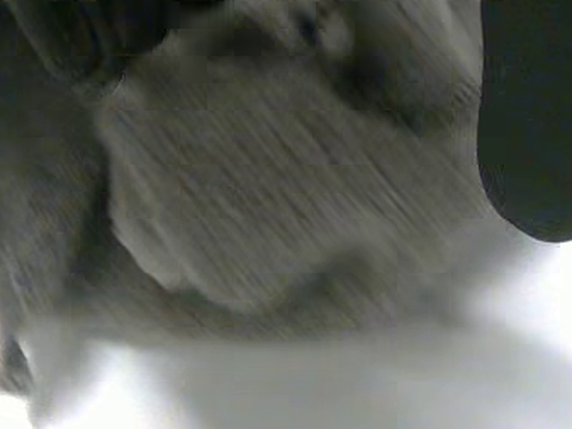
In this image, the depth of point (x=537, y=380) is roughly 30 cm.
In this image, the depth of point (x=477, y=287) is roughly 33 cm.
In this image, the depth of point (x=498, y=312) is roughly 32 cm.
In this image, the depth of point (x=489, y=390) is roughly 30 cm.
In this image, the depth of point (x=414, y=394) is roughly 31 cm.
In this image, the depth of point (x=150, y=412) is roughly 33 cm.
